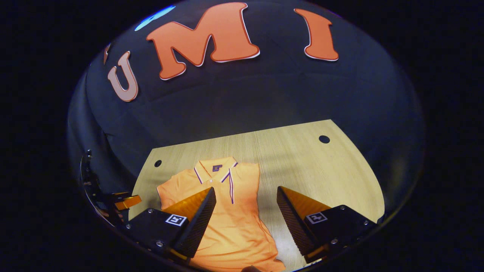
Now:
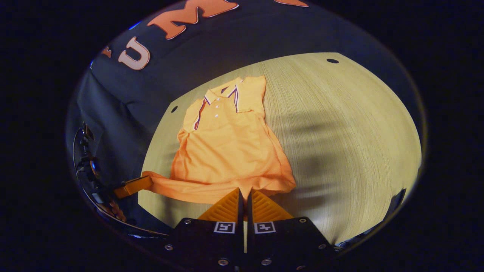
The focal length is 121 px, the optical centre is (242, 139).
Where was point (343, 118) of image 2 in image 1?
hidden
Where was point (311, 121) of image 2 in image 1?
hidden
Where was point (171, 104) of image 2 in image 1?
[153, 152]
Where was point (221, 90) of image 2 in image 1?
[213, 167]
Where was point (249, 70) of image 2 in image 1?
[242, 141]
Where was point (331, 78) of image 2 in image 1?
[318, 170]
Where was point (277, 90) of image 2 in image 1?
[269, 184]
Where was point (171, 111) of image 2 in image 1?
[155, 164]
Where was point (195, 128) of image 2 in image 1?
hidden
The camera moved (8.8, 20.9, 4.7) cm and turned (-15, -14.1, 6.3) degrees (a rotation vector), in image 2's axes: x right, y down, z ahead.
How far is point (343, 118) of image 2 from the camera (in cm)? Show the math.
Same point in image 1: hidden, so can't triangulate
Estimated depth ≈ 18.1 cm
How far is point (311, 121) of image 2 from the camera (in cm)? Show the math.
Same point in image 1: hidden, so can't triangulate
Estimated depth ≈ 21.3 cm
